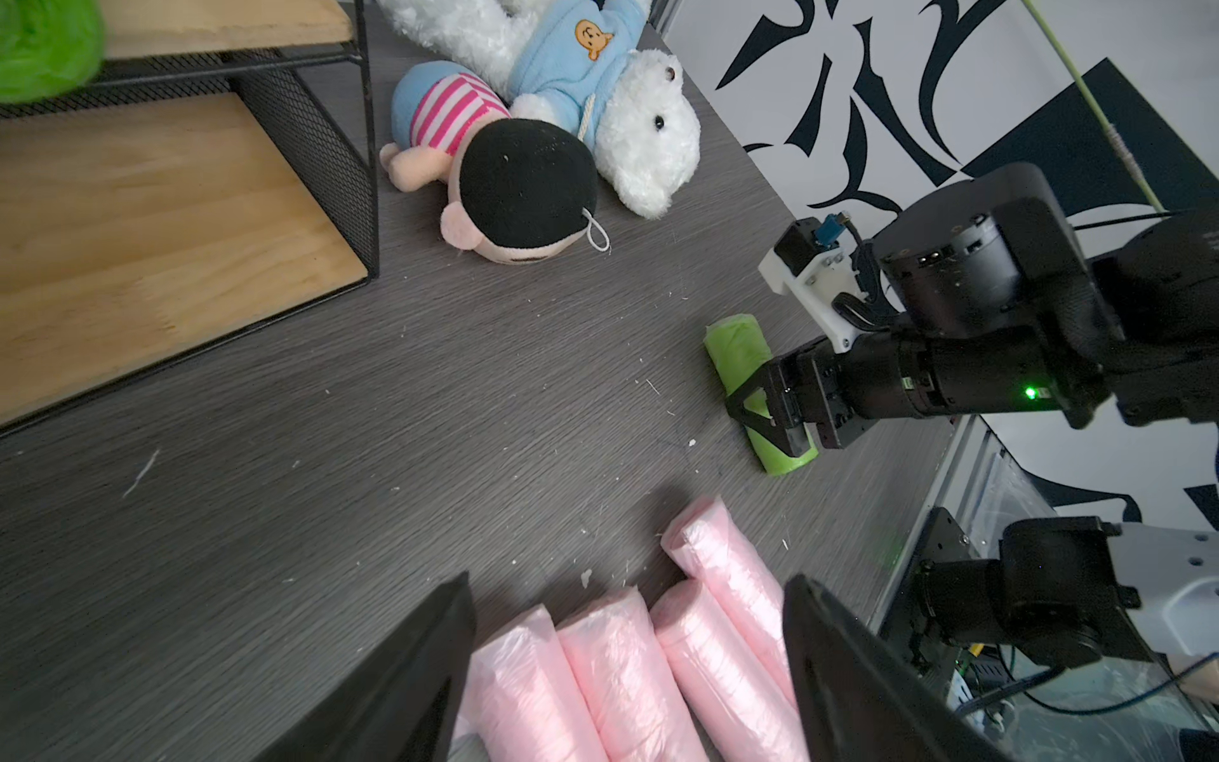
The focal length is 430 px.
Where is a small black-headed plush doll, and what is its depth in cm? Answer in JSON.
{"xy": [518, 170], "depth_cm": 28.2}
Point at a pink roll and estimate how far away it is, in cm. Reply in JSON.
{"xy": [616, 657], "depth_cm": 23.2}
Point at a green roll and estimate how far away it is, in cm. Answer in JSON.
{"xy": [734, 340], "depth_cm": 38.4}
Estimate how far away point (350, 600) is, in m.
0.226
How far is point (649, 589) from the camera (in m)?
0.300
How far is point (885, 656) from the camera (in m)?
0.073
